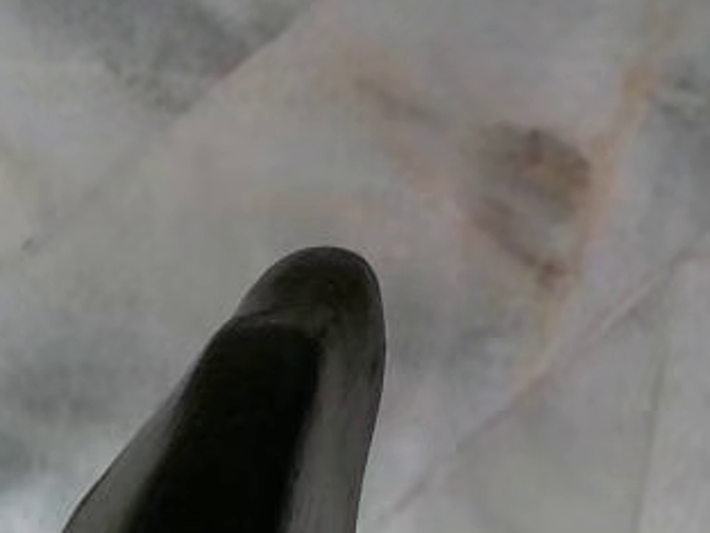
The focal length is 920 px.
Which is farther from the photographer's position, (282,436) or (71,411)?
(71,411)

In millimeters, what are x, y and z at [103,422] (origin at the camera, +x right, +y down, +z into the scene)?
(-177, 112, 682)

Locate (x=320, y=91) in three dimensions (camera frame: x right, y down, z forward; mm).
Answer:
(-24, -129, 678)

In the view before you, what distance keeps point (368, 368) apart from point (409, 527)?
0.61m

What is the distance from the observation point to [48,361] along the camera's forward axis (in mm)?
685

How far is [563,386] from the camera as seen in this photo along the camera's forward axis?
66.8cm

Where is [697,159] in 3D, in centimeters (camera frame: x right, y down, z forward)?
(25.9, -8.0, 66.3)

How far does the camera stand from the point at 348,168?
676 mm

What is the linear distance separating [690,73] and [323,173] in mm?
288

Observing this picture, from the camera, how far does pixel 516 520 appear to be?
0.67m

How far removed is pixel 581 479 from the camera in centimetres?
66.7

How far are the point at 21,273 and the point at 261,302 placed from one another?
64.5cm

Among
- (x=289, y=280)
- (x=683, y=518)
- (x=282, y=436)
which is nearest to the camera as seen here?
(x=282, y=436)

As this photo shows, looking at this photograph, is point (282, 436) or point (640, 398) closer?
point (282, 436)

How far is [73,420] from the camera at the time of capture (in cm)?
68.3

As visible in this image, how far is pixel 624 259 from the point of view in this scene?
2.182 ft

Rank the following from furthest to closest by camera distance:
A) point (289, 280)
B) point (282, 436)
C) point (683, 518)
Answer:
point (683, 518) > point (289, 280) > point (282, 436)

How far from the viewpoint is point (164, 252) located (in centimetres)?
68.2

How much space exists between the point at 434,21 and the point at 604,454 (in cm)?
34.6

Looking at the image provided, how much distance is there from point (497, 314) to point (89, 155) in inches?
12.61

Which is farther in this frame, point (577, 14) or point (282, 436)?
point (577, 14)

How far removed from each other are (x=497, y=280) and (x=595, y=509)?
0.602 ft

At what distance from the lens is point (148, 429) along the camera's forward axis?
0.07 metres
